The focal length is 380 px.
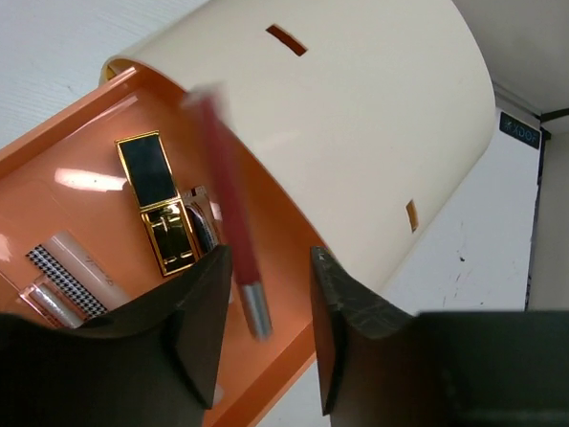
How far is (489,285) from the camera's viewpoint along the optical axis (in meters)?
0.588

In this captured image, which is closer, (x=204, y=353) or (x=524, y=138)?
(x=204, y=353)

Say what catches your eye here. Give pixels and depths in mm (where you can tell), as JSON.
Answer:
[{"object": "blurred red pencil", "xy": [225, 217]}, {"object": "cream cylinder box", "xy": [366, 112], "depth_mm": 185}]

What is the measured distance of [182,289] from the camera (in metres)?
0.096

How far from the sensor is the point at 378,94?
18.9 centimetres

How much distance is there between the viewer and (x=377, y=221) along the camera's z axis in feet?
0.636

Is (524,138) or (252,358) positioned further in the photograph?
(524,138)

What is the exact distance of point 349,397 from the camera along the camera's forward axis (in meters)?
0.062

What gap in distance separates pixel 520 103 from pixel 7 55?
2.420 ft

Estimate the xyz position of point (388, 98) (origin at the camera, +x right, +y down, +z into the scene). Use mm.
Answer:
(54, -59, 192)

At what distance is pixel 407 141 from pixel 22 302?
0.696 feet

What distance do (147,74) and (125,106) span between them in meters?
0.025

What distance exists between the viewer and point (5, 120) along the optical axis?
32.9 centimetres

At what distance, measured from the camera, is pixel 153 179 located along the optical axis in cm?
19.3

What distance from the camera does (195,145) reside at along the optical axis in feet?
0.723

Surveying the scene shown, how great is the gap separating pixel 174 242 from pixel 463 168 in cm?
18.5

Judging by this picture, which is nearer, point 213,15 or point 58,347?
point 58,347

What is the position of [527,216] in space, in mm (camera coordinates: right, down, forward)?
(414, 6, 636)
